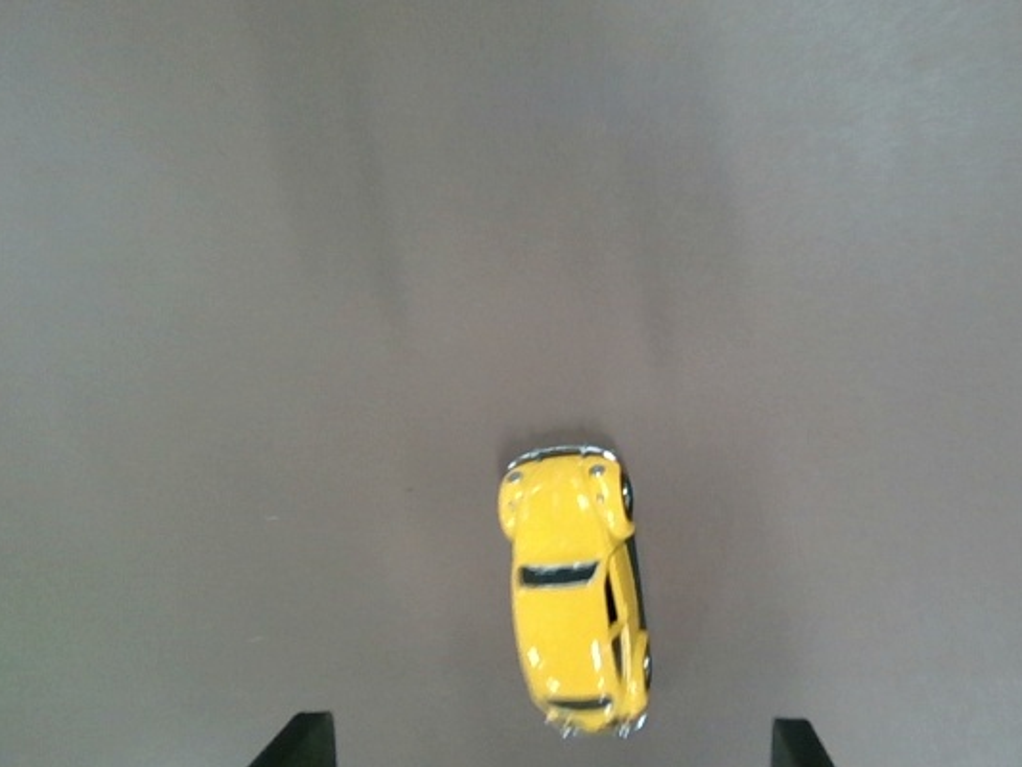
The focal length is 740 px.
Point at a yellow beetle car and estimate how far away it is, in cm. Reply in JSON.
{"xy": [562, 497], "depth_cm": 26.5}
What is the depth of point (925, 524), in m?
0.264
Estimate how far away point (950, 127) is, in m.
0.237
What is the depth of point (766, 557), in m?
0.278
